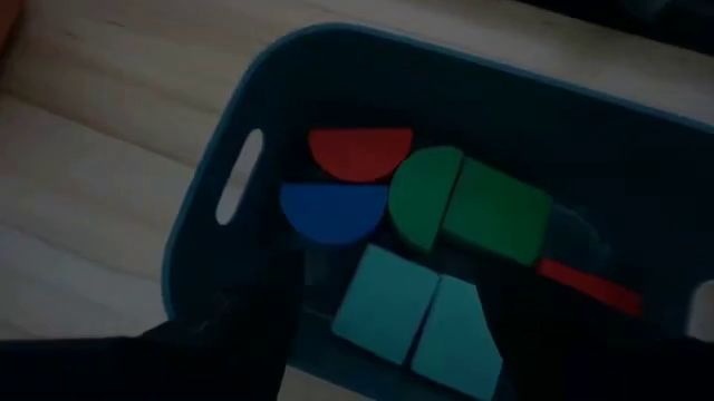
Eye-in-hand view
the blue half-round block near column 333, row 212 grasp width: 2 centimeters
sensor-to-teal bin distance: 12 centimeters
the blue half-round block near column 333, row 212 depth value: 13 centimeters
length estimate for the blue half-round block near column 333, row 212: 3 centimeters
